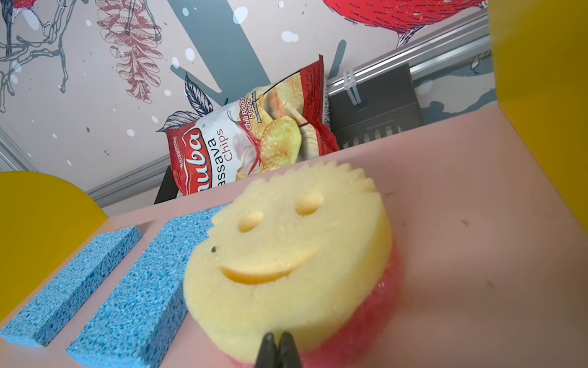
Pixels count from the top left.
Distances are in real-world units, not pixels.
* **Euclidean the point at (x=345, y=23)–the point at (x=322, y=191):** 0.312 m.
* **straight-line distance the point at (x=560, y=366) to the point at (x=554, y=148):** 0.083 m.
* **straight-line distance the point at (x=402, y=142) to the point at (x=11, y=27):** 0.672 m.
